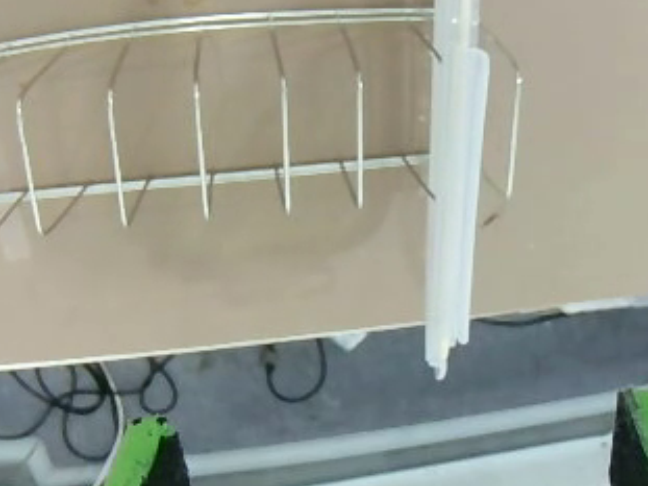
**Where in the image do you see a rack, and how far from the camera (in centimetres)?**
(198, 128), 42.0 centimeters

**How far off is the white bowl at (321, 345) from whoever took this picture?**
I don't see the white bowl anywhere in the frame.

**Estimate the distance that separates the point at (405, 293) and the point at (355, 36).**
About 17.1 centimeters.

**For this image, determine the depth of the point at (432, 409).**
About 172.5 centimeters.

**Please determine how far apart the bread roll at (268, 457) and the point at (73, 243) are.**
I can't see the bread roll here.

